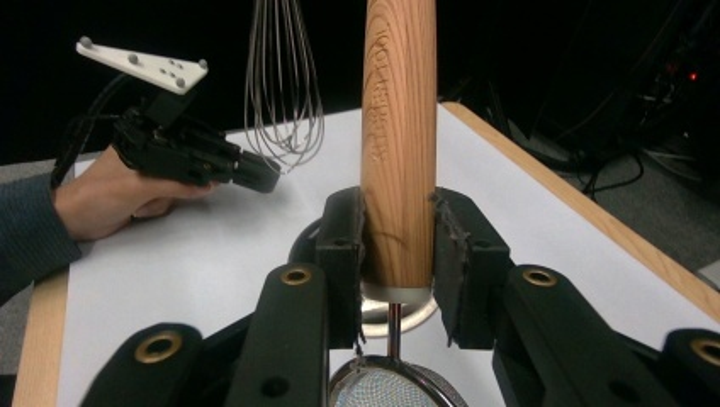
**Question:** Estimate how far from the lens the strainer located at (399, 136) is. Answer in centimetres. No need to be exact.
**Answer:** Around 10cm.

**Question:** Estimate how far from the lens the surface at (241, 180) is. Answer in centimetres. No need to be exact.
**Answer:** Around 35cm.

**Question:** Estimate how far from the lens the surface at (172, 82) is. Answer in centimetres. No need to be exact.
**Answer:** Around 28cm.

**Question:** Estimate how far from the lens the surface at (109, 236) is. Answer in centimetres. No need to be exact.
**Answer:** Around 36cm.

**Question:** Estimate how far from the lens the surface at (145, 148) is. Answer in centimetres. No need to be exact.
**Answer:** Around 30cm.

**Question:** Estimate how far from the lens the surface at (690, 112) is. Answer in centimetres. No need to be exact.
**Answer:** Around 160cm.

